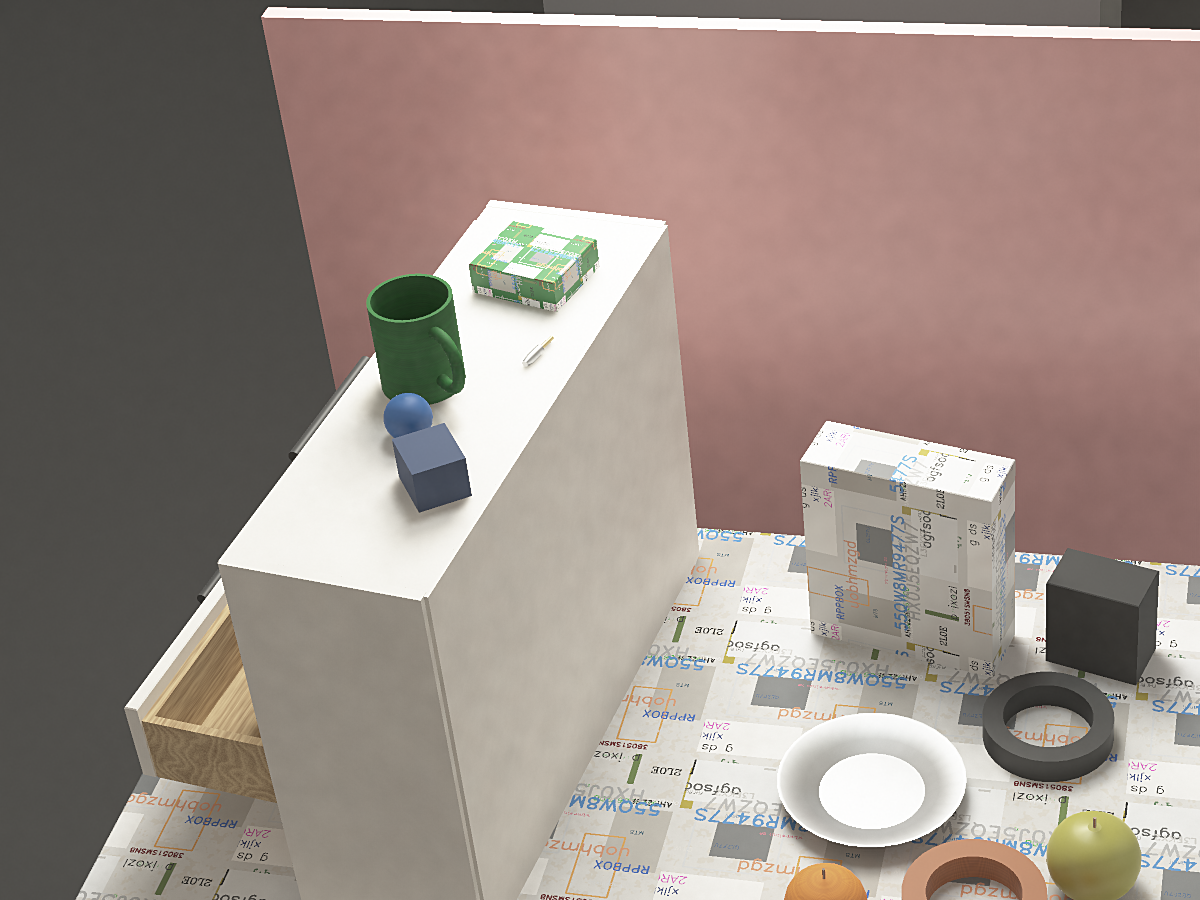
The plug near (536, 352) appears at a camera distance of 2.01 m.
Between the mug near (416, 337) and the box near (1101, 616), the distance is 0.65 m.
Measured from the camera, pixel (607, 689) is 2.19 m away.
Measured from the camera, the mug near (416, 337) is 1.94 m away.
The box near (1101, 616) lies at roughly 2.15 m from the camera.
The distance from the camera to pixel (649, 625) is 2.27 m.
